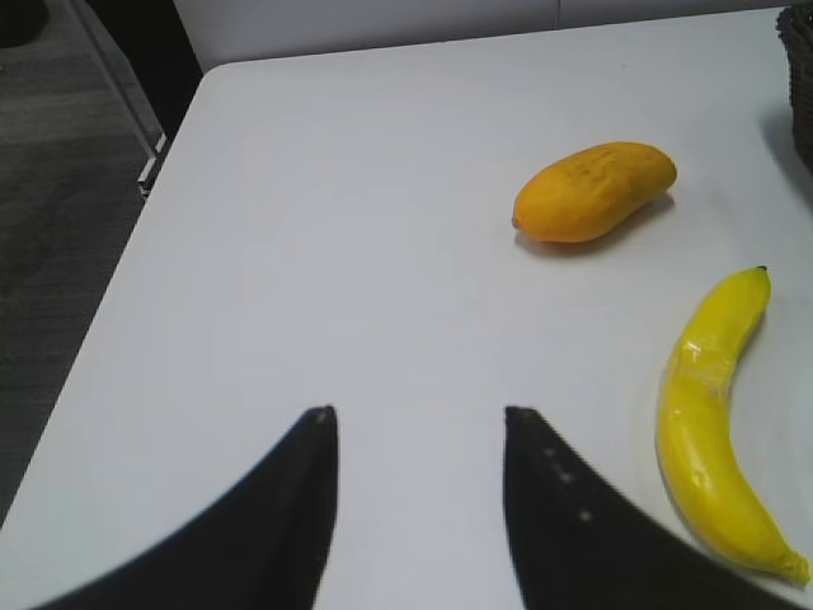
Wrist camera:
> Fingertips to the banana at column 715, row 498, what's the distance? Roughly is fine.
About 21 cm
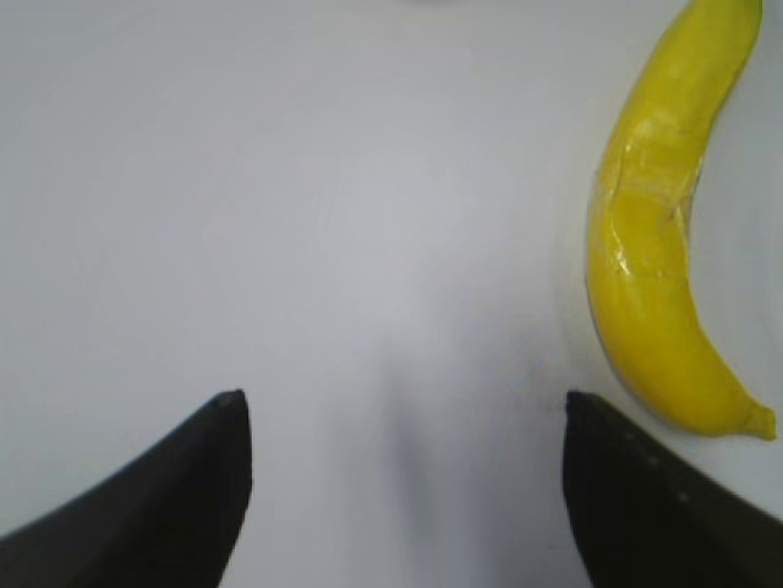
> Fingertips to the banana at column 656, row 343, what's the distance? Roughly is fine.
About 11 cm
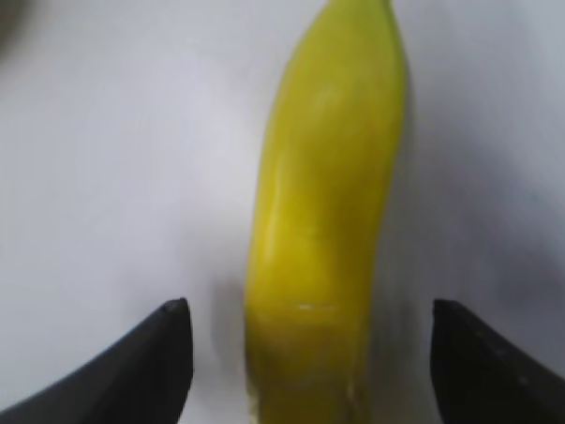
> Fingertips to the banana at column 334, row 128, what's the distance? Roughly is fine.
About 5 cm
